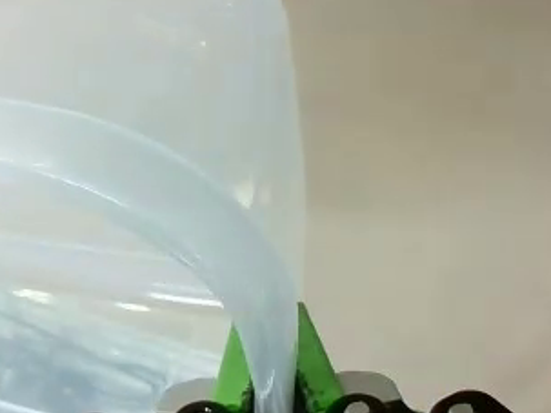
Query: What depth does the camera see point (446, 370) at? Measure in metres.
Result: 0.477 meters
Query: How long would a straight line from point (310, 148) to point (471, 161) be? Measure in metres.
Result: 0.097 meters
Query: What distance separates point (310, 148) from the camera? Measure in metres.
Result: 0.393 meters
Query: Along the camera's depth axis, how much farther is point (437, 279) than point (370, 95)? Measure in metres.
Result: 0.065 meters
